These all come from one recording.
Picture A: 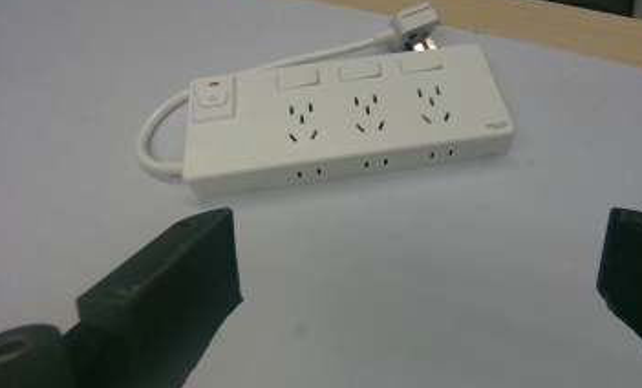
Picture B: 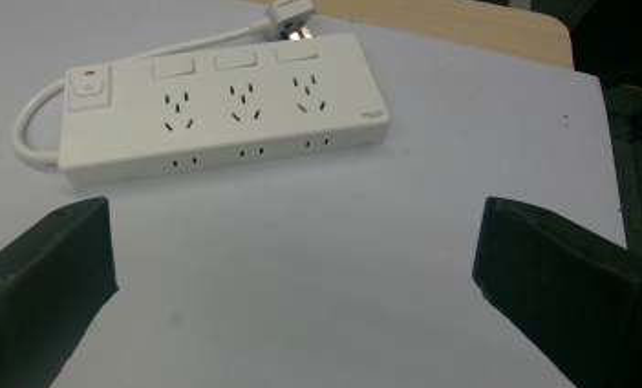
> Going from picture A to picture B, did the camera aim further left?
No.
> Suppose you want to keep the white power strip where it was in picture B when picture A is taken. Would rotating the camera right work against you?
No.
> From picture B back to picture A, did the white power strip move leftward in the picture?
No.
